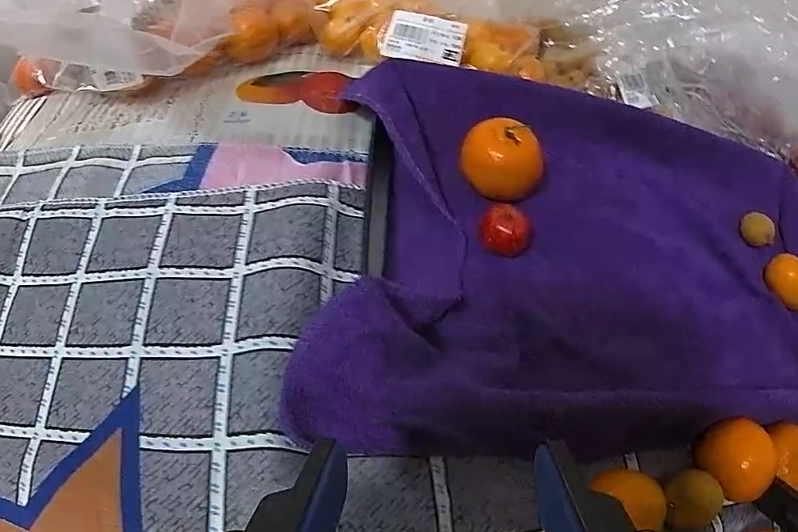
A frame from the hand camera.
Query: Which way would a fan aimed from the smooth orange at <639, 494> at the small red fruit at <503, 226> push the air, right or left as seen by the camera?
Result: left
Query: To find the smooth orange at <639, 494> in a copy of this photo rotated 180 degrees, should you look on the left or right?
Result: left
Query: If y coordinates were measured upward from the bottom edge of the photo, which of the small red fruit at <503, 226> or the smooth orange at <639, 494> would have the larger y?
Result: the small red fruit
